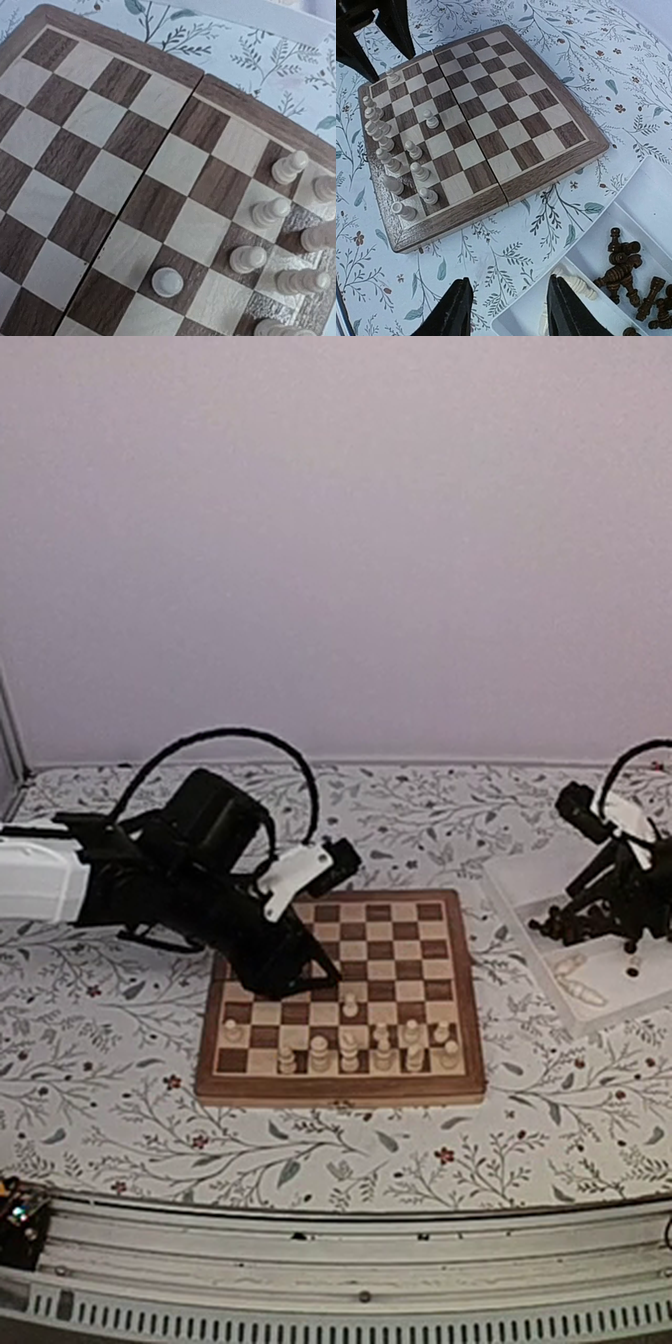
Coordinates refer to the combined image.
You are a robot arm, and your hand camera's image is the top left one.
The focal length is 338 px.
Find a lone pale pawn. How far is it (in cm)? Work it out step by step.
Location: (166, 282)
Edge pixels: (150, 282), (183, 282)
Size in pixels = 183 − 150 = 33 px
Physical size ≈ 1.8 cm
Depth = focal length × physical size / size in pixels = 338 × 1.8 / 33 = 18.4 cm
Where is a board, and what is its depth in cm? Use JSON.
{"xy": [53, 185], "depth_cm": 18.4}
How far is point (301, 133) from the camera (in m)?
0.220
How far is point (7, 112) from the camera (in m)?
0.191
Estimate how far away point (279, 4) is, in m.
0.241
